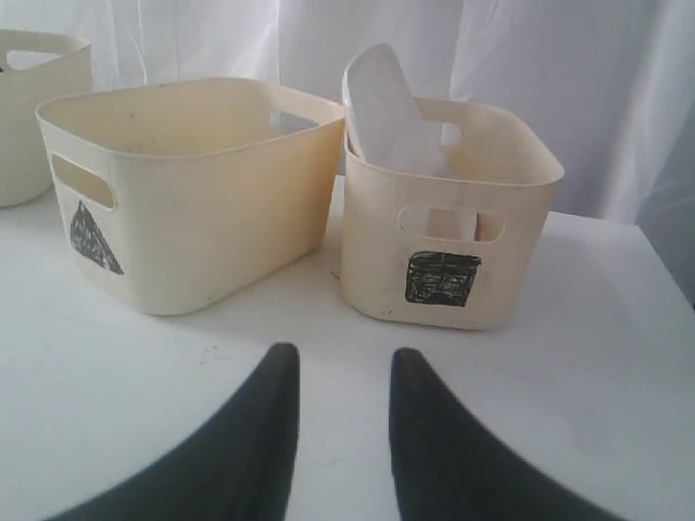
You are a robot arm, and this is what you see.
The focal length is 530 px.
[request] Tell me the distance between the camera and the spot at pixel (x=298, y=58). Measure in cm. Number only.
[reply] 76.2
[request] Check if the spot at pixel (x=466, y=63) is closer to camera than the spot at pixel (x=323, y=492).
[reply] No.
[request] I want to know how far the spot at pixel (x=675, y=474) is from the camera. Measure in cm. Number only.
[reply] 35.5
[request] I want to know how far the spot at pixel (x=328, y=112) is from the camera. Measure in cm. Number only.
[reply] 54.3
